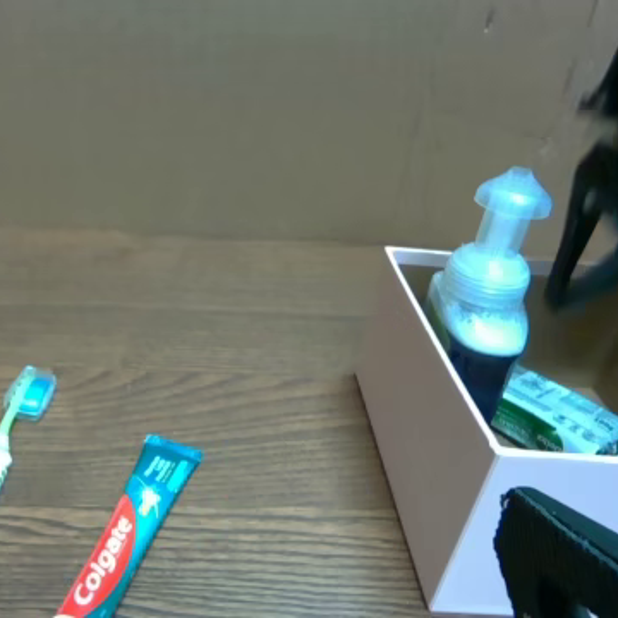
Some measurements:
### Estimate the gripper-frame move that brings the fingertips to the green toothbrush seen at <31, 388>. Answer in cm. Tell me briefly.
It's 12.8 cm left, 13.1 cm down and 22.9 cm forward.

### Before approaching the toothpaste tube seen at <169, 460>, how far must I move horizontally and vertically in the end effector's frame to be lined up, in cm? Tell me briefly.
Go 3.4 cm left and 14.2 cm down.

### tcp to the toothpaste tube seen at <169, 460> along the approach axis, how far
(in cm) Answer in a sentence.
The approach-axis offset between the TCP and the toothpaste tube seen at <169, 460> is 17.5 cm.

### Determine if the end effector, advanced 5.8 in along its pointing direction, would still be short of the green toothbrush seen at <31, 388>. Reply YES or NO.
YES

